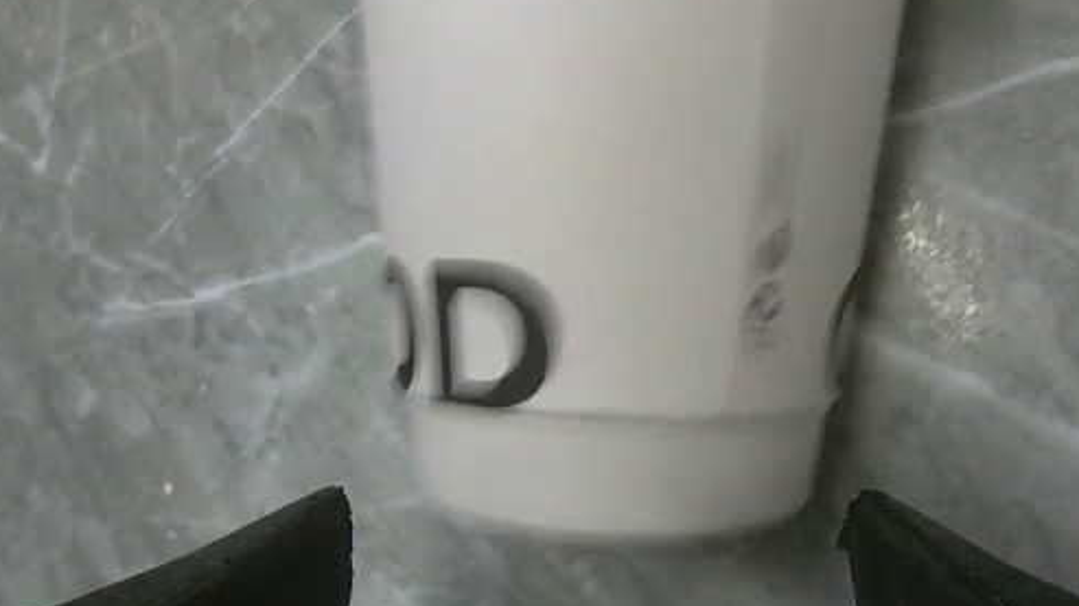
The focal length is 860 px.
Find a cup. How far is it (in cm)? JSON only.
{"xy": [627, 77], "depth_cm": 10.2}
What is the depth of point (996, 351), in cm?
14.7
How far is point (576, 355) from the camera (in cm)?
11.4
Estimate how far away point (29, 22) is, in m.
0.23
